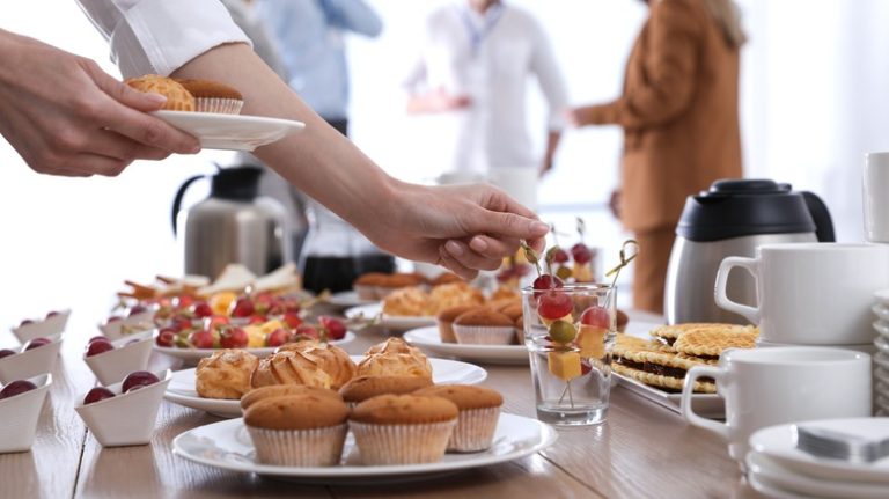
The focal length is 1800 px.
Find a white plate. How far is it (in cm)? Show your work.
Position in the image: (242, 452)
Opposite edges: (179, 455), (555, 438)
Size in the image = sqrt((555 - 179)^2 + (455 - 438)^2) = 376 px
Physical size ≈ 24.2 cm
Depth = focal length * physical size / size in the image = 1800 * 24.2 / 376 = 115.9 cm
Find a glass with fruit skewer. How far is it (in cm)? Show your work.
Position in the image: (570, 349)
Opposite edges: (566, 284), (574, 425)
Size in the image = sqrt((574 - 566)^2 + (425 - 284)^2) = 141 px
Physical size ≈ 10.3 cm
Depth = focal length * physical size / size in the image = 1800 * 10.3 / 141 = 131.5 cm
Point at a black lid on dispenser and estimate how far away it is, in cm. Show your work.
Position in the image: (744, 211)
Opposite edges: (680, 218), (808, 206)
Size in the image = sqrt((808 - 680)^2 + (218 - 206)^2) = 129 px
Physical size ≈ 12.2 cm
Depth = focal length * physical size / size in the image = 1800 * 12.2 / 129 = 170.2 cm
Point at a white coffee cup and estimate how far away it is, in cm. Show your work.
Position in the image: (781, 390)
Opposite edges: (682, 404), (869, 374)
Size in the image = sqrt((869 - 682)^2 + (404 - 374)^2) = 189 px
Physical size ≈ 11.7 cm
Depth = focal length * physical size / size in the image = 1800 * 11.7 / 189 = 111.4 cm
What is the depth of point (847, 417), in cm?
110.7
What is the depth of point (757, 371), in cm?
110.8
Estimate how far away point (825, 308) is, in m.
1.20
